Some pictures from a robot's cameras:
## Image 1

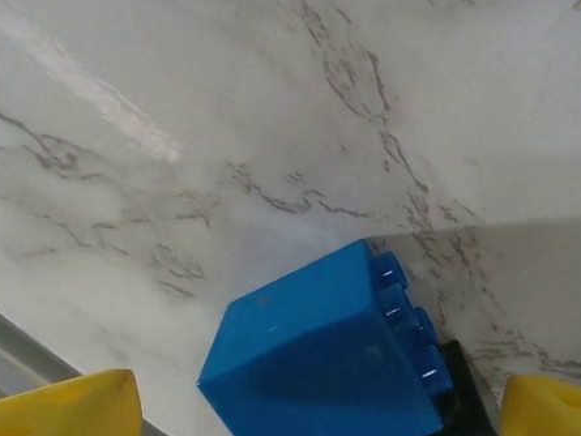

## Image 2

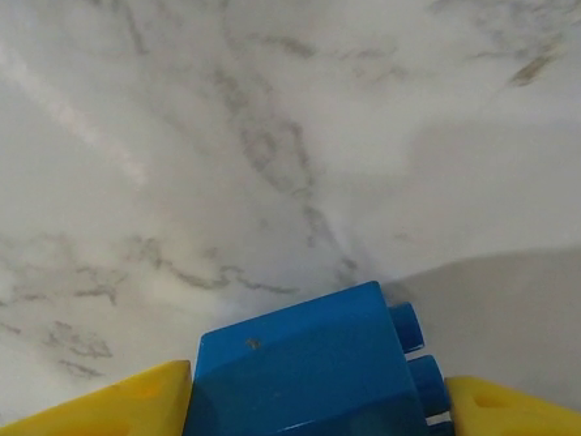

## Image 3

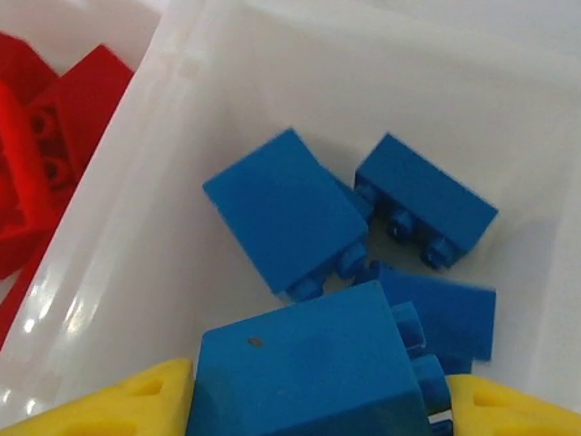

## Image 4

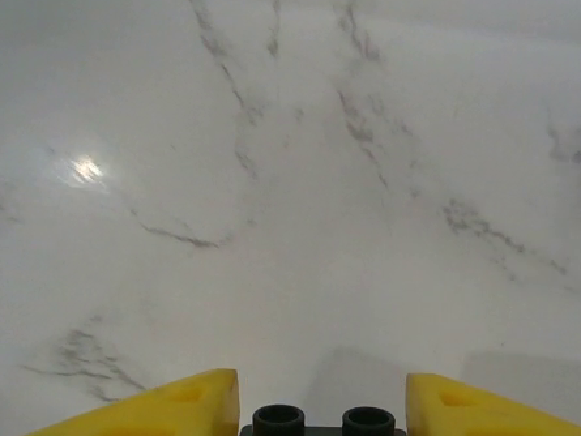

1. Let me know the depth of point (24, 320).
Roughly 13.0 cm.
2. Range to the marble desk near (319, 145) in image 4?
Roughly 12.0 cm.
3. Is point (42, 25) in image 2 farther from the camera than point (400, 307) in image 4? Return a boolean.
False
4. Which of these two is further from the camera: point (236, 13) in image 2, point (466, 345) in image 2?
Point (466, 345) in image 2.
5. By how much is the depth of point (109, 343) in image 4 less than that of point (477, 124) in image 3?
3.3 cm.
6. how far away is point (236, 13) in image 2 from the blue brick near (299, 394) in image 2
Roughly 6.5 cm.
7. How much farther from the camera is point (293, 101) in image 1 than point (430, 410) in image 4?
3.5 cm.
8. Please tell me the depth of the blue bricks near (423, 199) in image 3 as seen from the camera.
Roughly 17.4 cm.
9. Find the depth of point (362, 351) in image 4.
Roughly 11.9 cm.
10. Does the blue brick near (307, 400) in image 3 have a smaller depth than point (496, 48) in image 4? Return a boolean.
True
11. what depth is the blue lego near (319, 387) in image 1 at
Roughly 9.9 cm.
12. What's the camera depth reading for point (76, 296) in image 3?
Roughly 13.0 cm.
